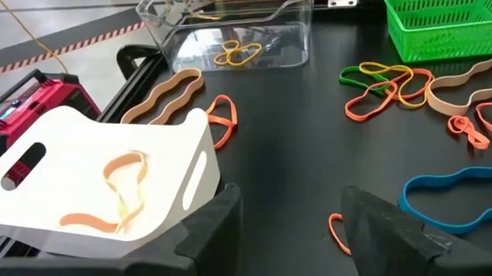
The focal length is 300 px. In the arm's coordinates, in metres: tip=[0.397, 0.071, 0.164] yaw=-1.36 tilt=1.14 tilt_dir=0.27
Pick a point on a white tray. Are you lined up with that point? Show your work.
White tray: pixel (107, 193)
Where the gripper would land if lowered vertically: below the image
Offset right in the image: about -0.209 m
Offset up in the image: about 0.131 m
Image right, in the arm's axes = (cos(yaw), sin(yaw)) = (cos(-1.36), sin(-1.36)) = (0.209, -0.978)
Image up, in the arm's axes = (-sin(yaw), cos(yaw)) = (0.978, 0.209)
Move = offset right * image right + offset up * image up = -0.209 * (0.209, -0.978) + 0.131 * (0.978, 0.209) = (0.084, 0.232) m
Goal = tip + move = (0.397, 0.071) + (0.084, 0.232) = (0.481, 0.303) m
Distance to move = sqrt(0.084^2 + 0.232^2) = 0.247 m
Lined up (within 0.02 m)? 0.247 >= 0.02, so no
